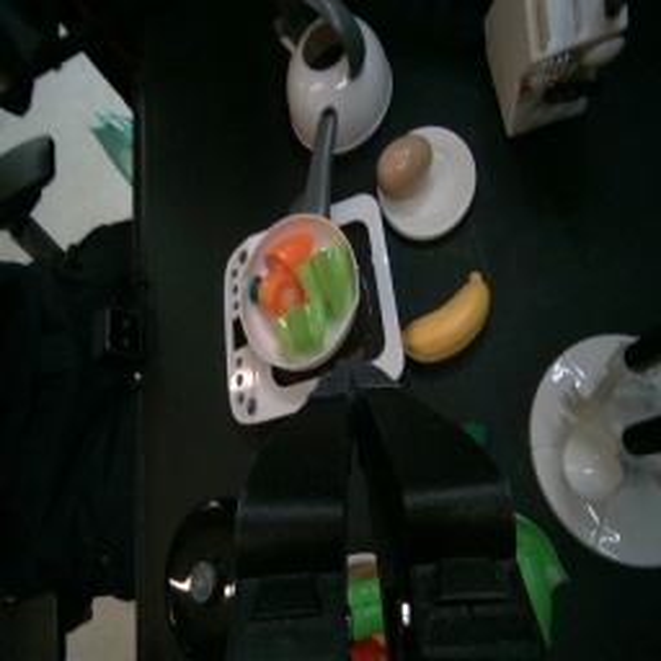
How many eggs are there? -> One egg
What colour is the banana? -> The banana is yellow.
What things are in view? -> Kettle, pan with toy vegetables, toy stove, egg, banana, plates, utensils, black lid, toaster-like white toy
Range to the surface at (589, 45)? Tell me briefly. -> The surface at (589, 45) sits 0.33 m from the camera.
